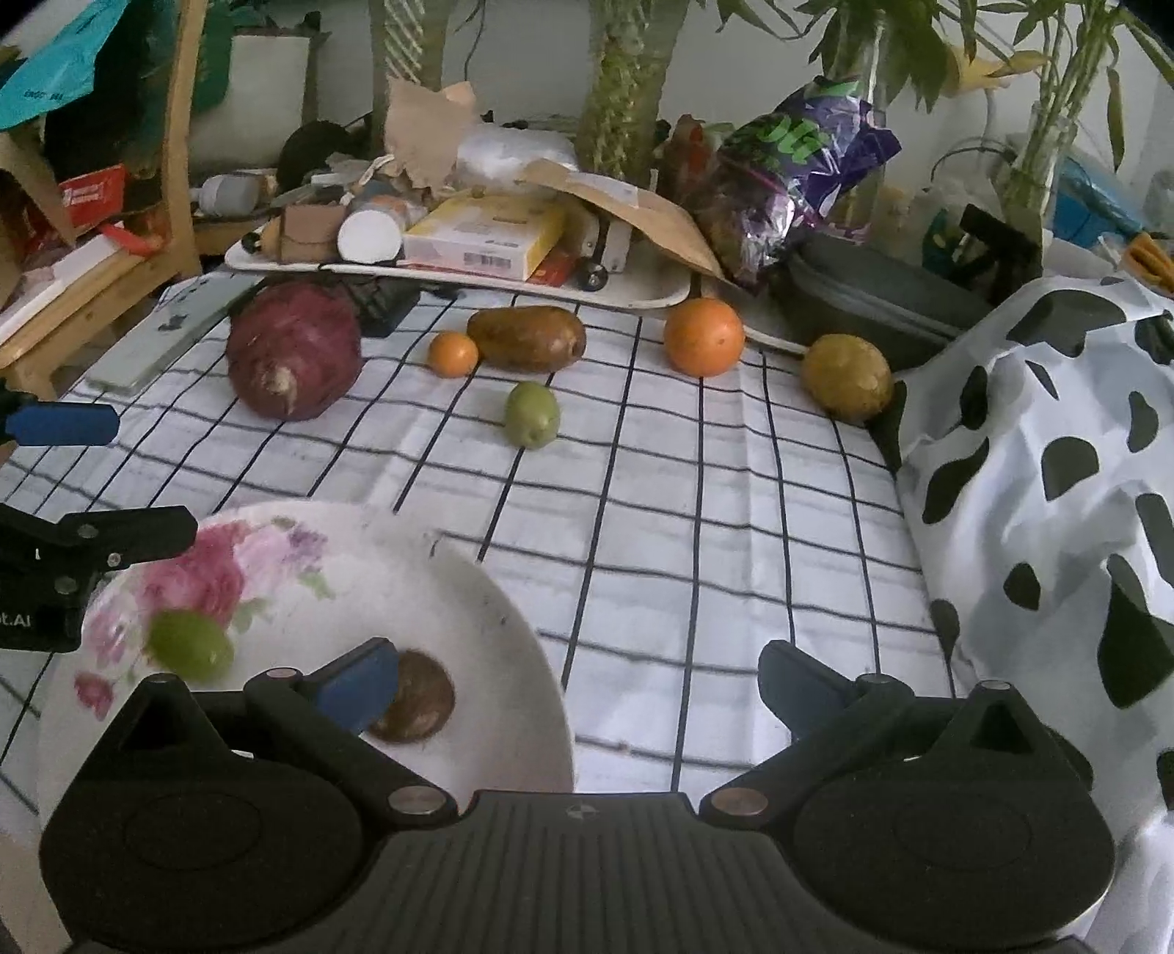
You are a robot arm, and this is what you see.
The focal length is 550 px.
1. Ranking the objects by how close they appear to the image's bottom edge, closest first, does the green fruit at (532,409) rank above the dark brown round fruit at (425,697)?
no
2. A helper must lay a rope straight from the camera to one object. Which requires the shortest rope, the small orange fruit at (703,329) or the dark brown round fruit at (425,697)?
the dark brown round fruit
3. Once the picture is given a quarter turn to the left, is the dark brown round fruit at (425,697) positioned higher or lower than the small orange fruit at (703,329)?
lower
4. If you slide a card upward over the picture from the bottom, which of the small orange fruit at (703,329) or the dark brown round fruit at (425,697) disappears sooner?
the dark brown round fruit
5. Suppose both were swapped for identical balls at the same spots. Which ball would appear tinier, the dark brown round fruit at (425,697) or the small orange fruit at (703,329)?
the small orange fruit
